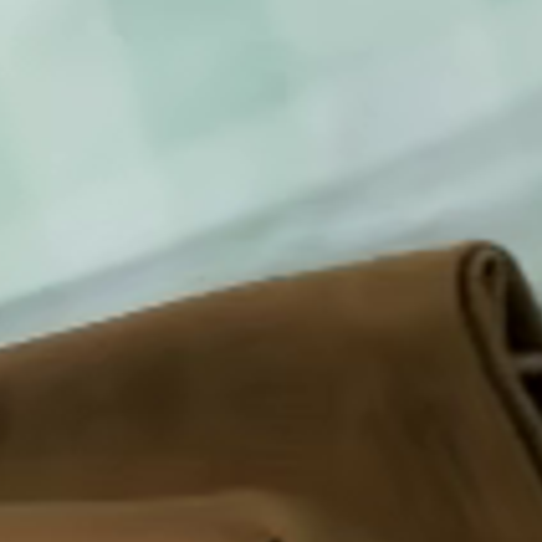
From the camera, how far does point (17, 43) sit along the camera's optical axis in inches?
9.78

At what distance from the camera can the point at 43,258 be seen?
260 millimetres

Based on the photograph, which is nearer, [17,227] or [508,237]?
[508,237]

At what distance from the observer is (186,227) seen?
22.8 cm

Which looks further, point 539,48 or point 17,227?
point 17,227

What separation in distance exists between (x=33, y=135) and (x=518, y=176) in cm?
11.7

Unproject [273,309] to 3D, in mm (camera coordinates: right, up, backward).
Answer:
(0, -7, -205)

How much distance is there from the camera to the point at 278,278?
0.207 metres

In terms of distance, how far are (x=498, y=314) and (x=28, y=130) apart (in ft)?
0.390

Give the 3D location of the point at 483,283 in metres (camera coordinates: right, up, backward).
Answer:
(0.033, -0.002, -0.181)

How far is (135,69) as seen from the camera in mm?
227

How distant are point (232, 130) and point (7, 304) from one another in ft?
0.283

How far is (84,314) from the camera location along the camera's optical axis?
0.837 feet

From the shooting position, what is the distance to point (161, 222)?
0.233 metres

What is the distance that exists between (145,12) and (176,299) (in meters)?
0.055

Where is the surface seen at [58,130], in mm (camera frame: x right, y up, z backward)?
(-44, 29, -247)

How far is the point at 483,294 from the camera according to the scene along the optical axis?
181mm

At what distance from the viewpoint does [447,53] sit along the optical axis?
0.595ft

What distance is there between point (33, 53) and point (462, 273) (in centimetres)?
11.2

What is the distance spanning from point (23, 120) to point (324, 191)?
3.22 inches
